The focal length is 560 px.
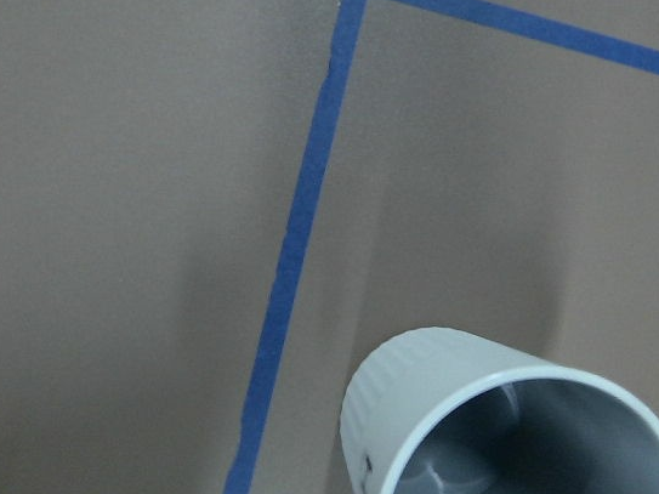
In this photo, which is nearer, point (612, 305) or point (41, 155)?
point (41, 155)

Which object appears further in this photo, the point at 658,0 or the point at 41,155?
the point at 658,0

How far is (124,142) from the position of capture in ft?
0.717

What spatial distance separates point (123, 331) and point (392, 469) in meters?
0.129

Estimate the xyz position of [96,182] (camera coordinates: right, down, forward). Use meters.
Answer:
(-0.090, -0.025, 0.217)

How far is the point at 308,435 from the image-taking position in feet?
0.739

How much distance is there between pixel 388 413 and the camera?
15.7 cm

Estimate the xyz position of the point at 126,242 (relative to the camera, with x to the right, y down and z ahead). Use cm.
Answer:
(-7.9, -0.2, 21.9)

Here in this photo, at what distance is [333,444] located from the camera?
226 mm

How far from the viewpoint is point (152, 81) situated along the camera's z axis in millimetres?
219

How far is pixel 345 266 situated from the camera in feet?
0.743

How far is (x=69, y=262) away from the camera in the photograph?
217mm

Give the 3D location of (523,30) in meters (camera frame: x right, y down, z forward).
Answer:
(0.081, -0.090, 0.233)

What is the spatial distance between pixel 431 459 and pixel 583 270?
0.331 ft

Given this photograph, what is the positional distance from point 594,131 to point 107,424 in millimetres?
231

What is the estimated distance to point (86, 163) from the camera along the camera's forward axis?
0.712 feet

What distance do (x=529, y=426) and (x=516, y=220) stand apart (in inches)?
3.24

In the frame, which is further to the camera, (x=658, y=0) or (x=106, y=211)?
(x=658, y=0)

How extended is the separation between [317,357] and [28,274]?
116mm

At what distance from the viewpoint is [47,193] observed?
0.708 ft

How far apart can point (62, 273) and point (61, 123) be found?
0.190 feet
